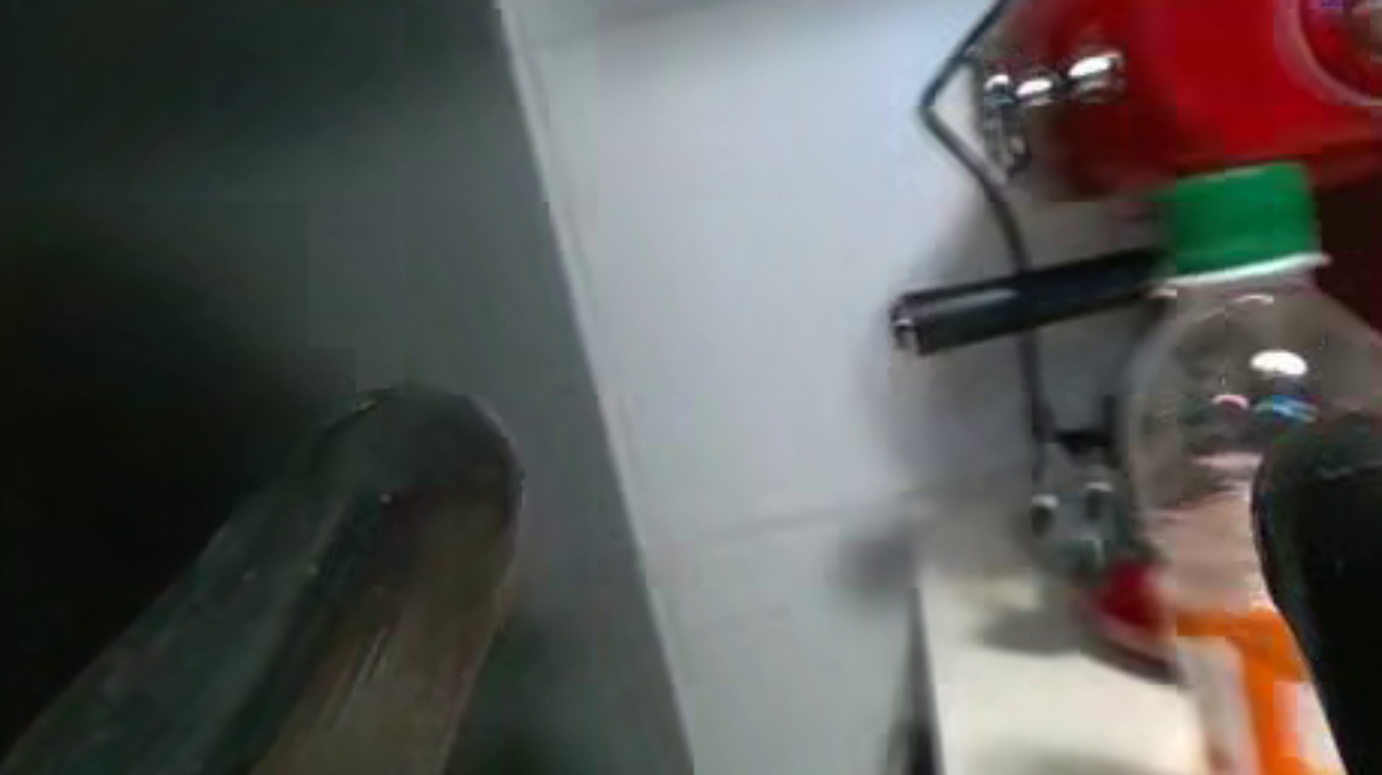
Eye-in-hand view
the green cap seen at (1229, 218) grip opening	21 millimetres
camera depth of the green cap seen at (1229, 218)	254 millimetres
distance from the bottle seen at (1256, 354) to the green cap seen at (1229, 218)	29 millimetres
length estimate for the green cap seen at (1229, 218)	29 millimetres
